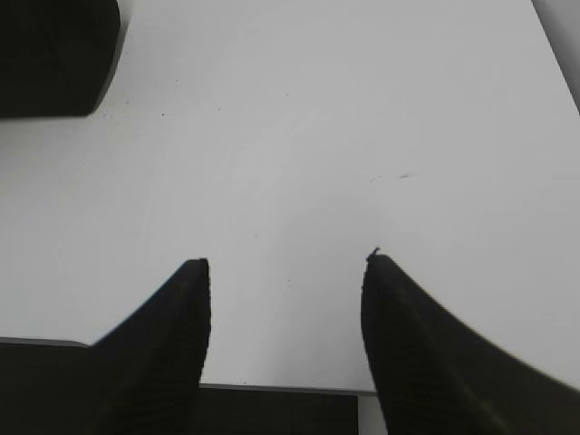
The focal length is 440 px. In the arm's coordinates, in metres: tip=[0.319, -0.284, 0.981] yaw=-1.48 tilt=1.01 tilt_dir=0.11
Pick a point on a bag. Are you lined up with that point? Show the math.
Bag: at (50, 54)
Going straight down, the gripper lands at: (289, 409)
Offset right in the picture ≈ -0.198 m
Offset up in the picture ≈ 0.267 m
Picture right, in the arm's axes = (cos(yaw), sin(yaw)) = (cos(-1.48), sin(-1.48)) = (0.091, -0.996)
Picture up, in the arm's axes = (-sin(yaw), cos(yaw)) = (0.996, 0.091)
Move = offset right * picture right + offset up * picture up = -0.198 * (0.091, -0.996) + 0.267 * (0.996, 0.091) = (0.248, 0.222) m
Goal = tip + move = (0.319, -0.284) + (0.248, 0.222) = (0.567, -0.062) m
Distance to move = sqrt(0.248^2 + 0.222^2) = 0.333 m
Lined up (within 0.02 m)? 0.333 >= 0.02, so no
